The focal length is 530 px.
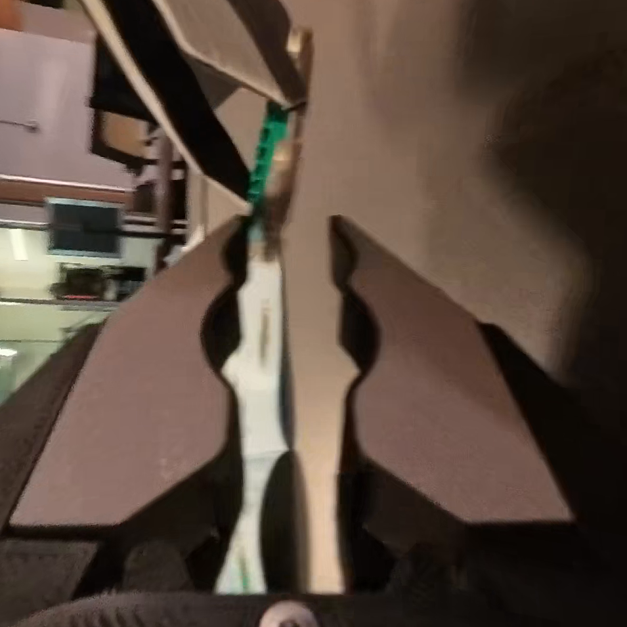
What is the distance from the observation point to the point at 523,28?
0.393 ft

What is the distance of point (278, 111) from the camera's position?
11.8 centimetres

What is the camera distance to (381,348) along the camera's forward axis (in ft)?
0.300

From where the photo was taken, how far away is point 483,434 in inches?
3.05

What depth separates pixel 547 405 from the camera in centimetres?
8.2

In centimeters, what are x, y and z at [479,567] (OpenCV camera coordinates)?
(1.9, 2.9, 6.5)

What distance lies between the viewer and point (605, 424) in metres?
0.101

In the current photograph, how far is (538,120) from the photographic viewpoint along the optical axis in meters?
0.116

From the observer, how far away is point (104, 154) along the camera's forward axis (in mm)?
2624

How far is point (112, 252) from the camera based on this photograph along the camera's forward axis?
2225 millimetres
